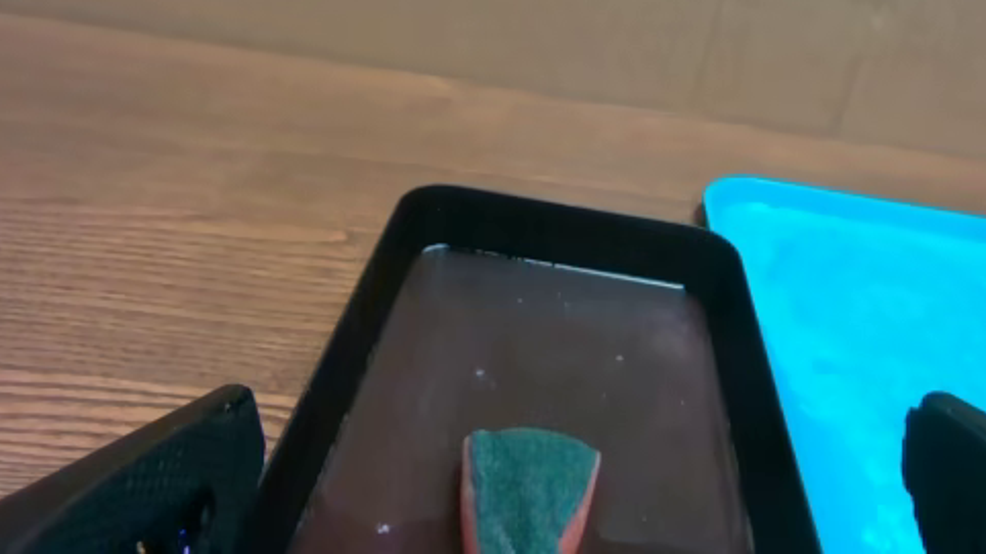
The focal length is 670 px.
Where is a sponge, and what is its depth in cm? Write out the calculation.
Location: (530, 469)
Endpoints: (461, 490), (592, 490)
Apparent span = 592 − 461 = 131 px
Real span ≈ 4.8 cm
Depth = focal length × real span / apparent span = 670 × 4.8 / 131 = 24.5 cm
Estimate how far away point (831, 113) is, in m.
0.638
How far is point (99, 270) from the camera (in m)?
0.326
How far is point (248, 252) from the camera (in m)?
0.357
